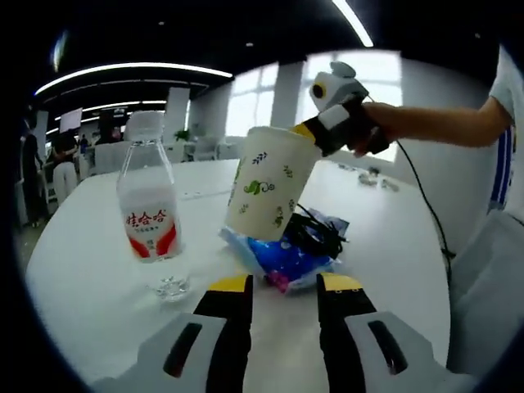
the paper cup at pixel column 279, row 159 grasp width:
53 mm
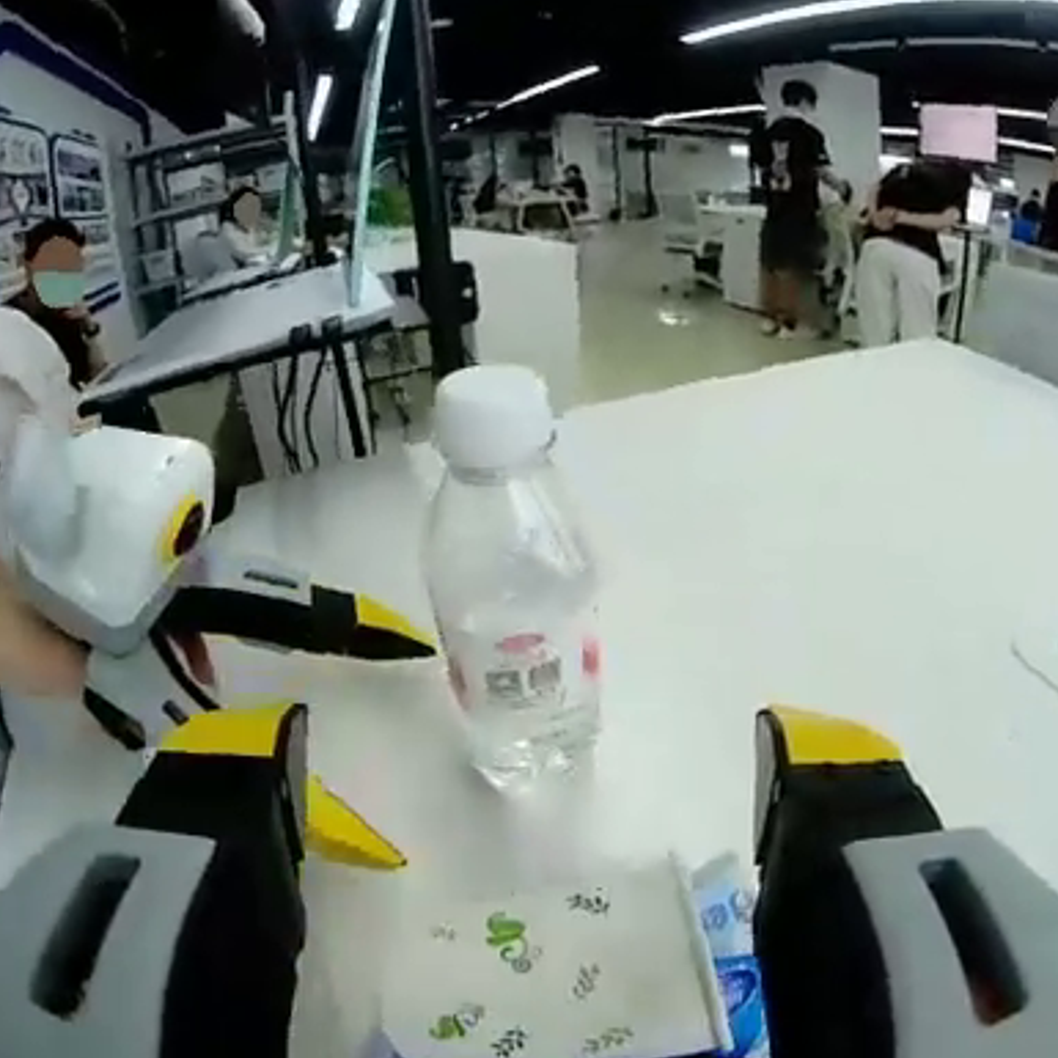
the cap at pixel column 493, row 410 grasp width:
33 mm
